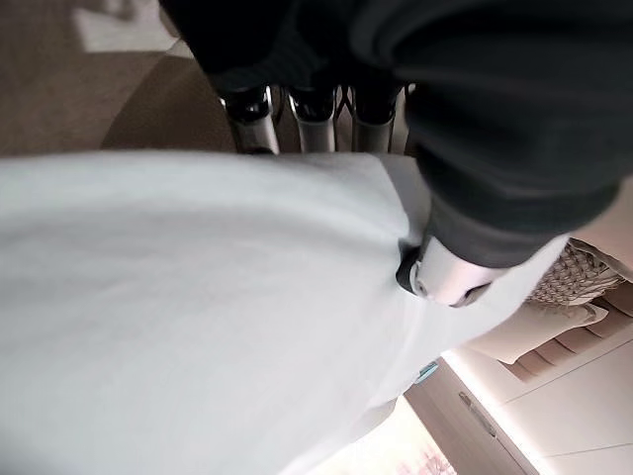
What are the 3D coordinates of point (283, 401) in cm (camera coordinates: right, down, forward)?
(-1.5, 5.4, 11.4)

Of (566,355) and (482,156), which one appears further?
(566,355)

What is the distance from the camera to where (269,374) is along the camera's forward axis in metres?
0.11

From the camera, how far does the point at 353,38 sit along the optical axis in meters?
0.08

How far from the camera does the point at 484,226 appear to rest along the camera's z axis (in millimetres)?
88

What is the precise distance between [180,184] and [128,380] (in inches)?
2.40

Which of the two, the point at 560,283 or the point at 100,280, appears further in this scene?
the point at 560,283

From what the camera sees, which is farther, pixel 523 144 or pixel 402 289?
pixel 402 289

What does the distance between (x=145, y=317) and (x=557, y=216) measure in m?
0.12

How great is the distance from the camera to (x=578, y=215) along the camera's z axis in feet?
0.26

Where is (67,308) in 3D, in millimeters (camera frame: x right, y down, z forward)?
(-71, 15, 85)

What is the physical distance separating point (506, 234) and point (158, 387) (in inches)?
4.34

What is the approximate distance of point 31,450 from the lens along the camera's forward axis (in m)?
0.08

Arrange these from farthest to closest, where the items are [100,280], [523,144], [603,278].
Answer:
[603,278] → [100,280] → [523,144]

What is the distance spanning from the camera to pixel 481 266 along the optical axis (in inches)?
4.09

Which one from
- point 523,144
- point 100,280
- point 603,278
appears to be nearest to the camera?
point 523,144

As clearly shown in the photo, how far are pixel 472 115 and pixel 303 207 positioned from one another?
0.205ft

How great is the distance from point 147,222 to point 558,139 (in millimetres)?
110

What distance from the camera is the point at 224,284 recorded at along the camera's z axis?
0.342 ft

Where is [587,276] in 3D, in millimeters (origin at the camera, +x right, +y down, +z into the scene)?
(760, 61, 890)

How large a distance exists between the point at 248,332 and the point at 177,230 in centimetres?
4.1

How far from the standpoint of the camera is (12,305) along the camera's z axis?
8.1cm

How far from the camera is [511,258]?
98mm
